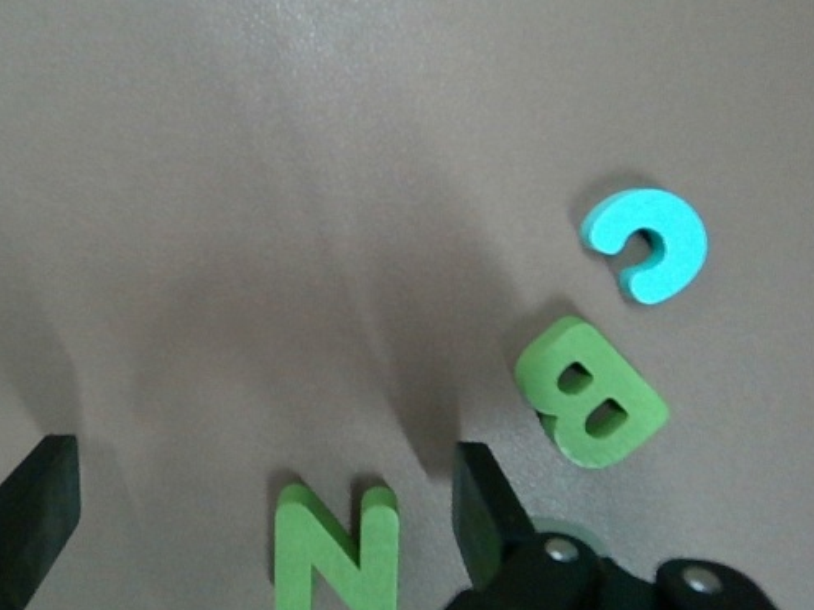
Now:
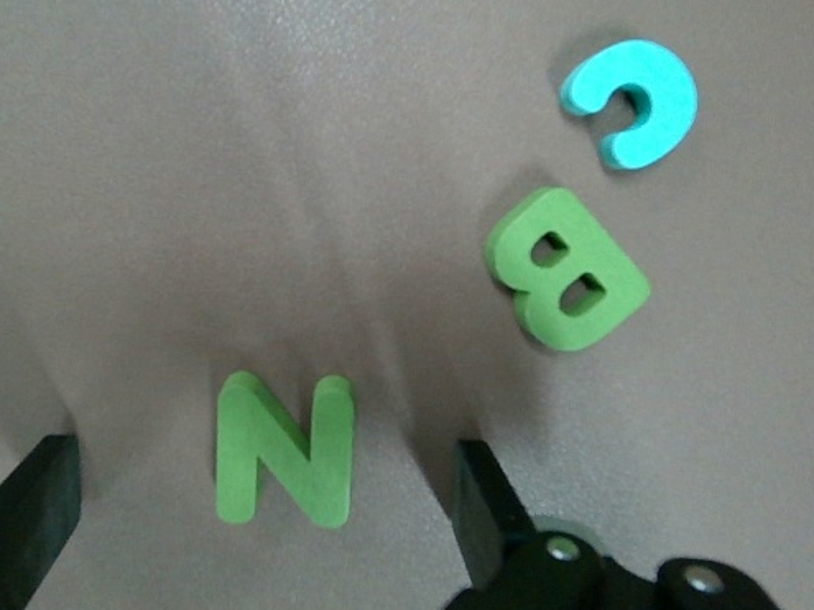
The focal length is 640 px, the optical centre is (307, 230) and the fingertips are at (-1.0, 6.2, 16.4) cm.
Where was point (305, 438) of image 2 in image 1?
[355, 546]
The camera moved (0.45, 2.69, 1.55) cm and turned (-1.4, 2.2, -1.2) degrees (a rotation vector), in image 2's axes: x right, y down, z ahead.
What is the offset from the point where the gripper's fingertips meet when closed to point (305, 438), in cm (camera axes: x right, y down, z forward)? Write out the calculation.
In image 1: (355, 546)
Lens distortion: small
With the camera's turn undone = (355, 546) rotated by (1.4, -2.2, 1.2) degrees = (324, 527)
Shift in y = 527 - 438 = 89 px
Pixels from centre = 527 - 230 = 297 px
Depth = (focal length * move down - pixels from centre * move ahead) / shift = (640 * 2.69 - 297 * 1.55) / 89 = (1721.6 - 460.35) / 89 = 1261.25 / 89 = 14.2 cm
Right of the camera = (x - centre x) * depth / focal length = (305 - 307) * 14.2 / 640 = 0.0 cm
Down from the camera = (y - centre y) * depth / focal length = (438 - 230) * 14.2 / 640 = 4.6 cm
From the fingertips = (right, down, depth) - fingertips = (0.0, 4.6, 14.2) - (-1.0, 6.2, 16.4) = (1.0, -1.6, -2.2) cm
Between the fingers? maybe
